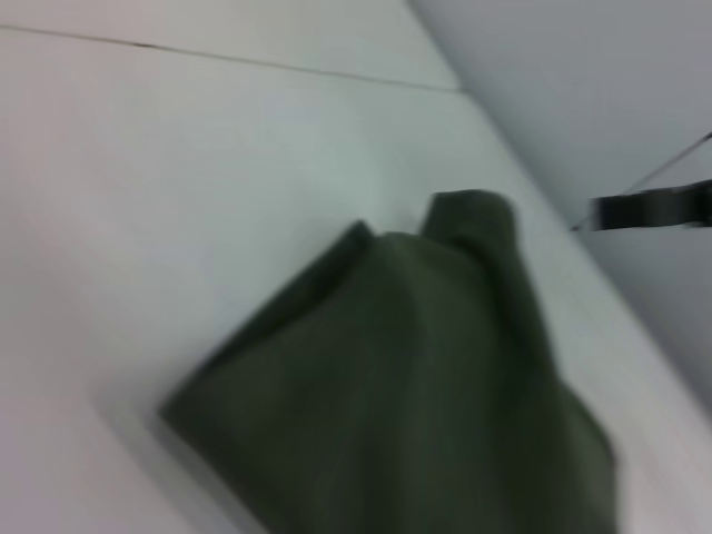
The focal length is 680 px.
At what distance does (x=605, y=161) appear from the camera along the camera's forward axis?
74.1 cm

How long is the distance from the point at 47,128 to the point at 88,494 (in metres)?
0.174

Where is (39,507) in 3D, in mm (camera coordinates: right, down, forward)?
(-102, 78, 225)

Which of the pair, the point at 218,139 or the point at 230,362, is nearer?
the point at 230,362

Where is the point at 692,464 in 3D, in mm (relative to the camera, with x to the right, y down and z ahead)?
(298, 168, 593)

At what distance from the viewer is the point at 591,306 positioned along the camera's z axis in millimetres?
651

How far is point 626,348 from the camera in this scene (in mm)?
648

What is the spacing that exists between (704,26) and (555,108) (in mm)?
160

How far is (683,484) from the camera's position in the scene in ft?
1.825

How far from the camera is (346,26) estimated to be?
637 mm

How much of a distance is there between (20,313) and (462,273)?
239 millimetres

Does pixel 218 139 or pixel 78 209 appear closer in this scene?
pixel 78 209

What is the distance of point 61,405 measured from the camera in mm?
250

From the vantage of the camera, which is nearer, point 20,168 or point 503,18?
point 20,168

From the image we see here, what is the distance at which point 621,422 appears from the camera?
1.799ft

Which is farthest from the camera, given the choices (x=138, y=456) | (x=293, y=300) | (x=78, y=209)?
(x=293, y=300)

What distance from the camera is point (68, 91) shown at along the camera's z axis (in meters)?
0.343

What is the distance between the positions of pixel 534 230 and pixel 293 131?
0.990ft

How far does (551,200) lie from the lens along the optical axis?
770mm

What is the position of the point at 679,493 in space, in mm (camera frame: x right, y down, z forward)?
(262, 176, 542)

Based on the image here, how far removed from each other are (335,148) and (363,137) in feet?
0.159

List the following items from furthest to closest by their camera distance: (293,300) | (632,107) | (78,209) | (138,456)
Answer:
(632,107), (293,300), (78,209), (138,456)

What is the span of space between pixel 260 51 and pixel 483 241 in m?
0.225
